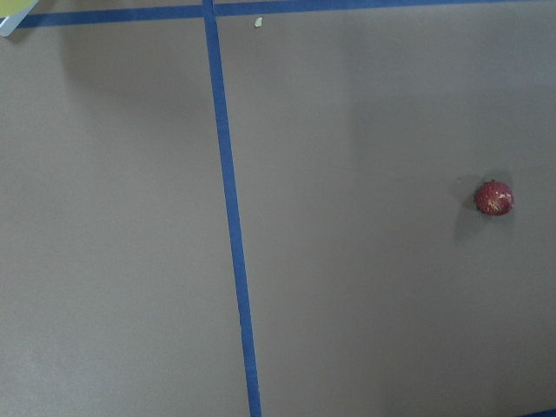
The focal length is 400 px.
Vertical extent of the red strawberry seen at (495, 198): 1.0 inches
